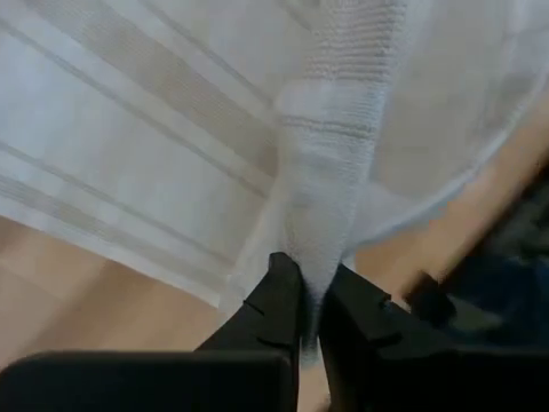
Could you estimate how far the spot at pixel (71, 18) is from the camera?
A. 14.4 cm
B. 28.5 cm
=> A
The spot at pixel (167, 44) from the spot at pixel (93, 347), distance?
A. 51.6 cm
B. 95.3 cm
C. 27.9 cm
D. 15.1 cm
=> D
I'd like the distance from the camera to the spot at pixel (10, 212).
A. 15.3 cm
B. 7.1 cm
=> A
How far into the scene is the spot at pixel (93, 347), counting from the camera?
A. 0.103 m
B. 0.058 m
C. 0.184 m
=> C
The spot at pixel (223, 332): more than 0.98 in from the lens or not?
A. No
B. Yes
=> B
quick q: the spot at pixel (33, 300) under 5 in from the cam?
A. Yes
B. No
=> B
